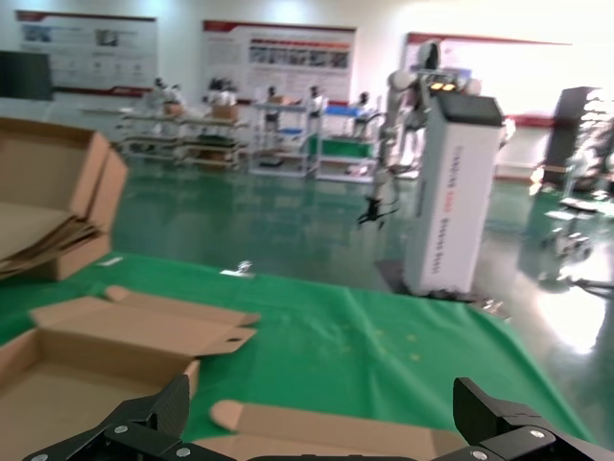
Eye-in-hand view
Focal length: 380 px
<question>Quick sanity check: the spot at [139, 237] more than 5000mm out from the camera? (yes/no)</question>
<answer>No</answer>
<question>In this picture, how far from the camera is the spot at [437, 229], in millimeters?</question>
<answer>1621mm</answer>
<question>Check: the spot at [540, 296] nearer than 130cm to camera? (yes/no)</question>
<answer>No</answer>
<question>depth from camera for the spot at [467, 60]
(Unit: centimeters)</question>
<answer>545.7cm</answer>
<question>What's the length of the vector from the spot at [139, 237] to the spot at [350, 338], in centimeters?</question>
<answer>274.4cm</answer>
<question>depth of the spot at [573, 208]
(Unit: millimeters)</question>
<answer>3158mm</answer>
